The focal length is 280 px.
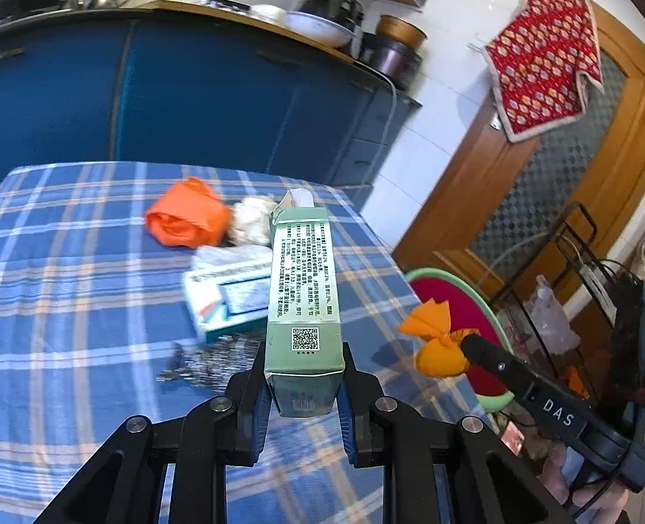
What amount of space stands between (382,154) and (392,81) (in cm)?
39.3

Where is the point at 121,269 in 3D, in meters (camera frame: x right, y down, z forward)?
(-0.171, 0.004, 0.199)

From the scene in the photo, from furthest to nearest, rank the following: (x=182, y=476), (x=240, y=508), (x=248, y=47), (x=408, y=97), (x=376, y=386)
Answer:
(x=408, y=97)
(x=248, y=47)
(x=240, y=508)
(x=376, y=386)
(x=182, y=476)

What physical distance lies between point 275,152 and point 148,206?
0.600m

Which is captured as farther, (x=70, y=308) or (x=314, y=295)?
(x=70, y=308)

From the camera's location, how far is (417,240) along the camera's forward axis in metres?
1.345

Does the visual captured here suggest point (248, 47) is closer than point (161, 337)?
No

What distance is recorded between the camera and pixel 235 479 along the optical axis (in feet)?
0.412

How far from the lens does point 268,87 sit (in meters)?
0.606

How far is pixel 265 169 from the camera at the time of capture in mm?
824

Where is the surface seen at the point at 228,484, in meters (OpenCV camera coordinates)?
(-0.053, 0.129, 0.121)

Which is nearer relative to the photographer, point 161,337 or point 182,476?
point 182,476

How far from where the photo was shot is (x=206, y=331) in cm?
15.9

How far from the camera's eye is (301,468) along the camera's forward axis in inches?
5.72

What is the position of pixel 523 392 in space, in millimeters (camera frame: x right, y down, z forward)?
(110, 68, 113)

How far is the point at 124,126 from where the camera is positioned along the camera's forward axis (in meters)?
0.412

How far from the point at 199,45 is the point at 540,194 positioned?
4.256 ft

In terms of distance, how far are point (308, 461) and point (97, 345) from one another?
0.166 meters

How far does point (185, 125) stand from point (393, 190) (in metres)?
1.111

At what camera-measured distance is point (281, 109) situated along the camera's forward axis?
2.277 ft

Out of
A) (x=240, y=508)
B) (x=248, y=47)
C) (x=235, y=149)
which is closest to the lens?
(x=240, y=508)

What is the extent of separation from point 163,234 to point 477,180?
1.231m

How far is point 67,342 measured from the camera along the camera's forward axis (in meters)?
0.133
